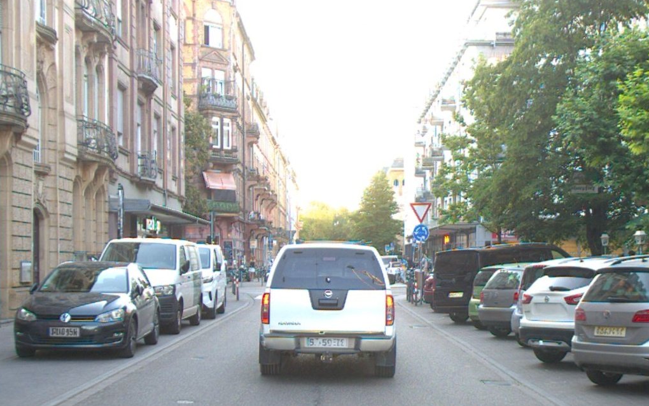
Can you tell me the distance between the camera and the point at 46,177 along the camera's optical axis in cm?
2649

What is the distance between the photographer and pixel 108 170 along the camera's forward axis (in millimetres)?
31525

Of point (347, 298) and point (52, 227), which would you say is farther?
point (52, 227)

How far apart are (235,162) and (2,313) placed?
4917 centimetres

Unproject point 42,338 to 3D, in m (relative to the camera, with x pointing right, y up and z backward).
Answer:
(-4.21, -1.95, -15.66)

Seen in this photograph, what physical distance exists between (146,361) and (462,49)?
53248 millimetres

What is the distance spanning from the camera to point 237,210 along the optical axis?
72.4m

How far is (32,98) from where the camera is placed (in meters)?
24.3

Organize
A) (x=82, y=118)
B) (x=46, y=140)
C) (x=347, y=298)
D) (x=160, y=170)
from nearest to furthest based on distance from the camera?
(x=347, y=298) < (x=46, y=140) < (x=82, y=118) < (x=160, y=170)

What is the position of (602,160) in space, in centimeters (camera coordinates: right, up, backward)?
(865, 127, -3151)

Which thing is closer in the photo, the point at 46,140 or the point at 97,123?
the point at 46,140

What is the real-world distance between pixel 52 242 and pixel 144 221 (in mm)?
9413

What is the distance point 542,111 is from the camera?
3771 centimetres

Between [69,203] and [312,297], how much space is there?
658 inches

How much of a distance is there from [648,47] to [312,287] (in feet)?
70.6

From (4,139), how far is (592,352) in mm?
14330

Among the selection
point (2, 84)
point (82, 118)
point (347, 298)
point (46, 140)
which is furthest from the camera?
point (82, 118)

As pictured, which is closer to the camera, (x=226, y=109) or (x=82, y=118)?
(x=82, y=118)

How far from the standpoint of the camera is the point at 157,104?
42.5 meters

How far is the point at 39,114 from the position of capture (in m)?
24.9

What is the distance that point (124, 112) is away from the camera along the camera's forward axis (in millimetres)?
36726

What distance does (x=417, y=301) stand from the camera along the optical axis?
3671 cm

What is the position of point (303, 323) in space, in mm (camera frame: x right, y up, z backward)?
(-255, -1447, -12950)
